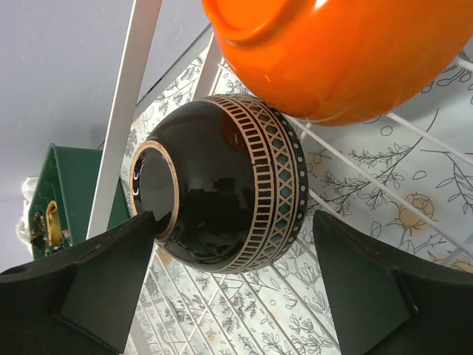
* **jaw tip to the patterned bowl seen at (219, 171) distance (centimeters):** 3.4
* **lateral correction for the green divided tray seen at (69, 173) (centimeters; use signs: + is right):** -22.6
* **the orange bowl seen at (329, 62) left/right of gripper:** right
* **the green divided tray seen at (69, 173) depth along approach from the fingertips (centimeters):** 17.7
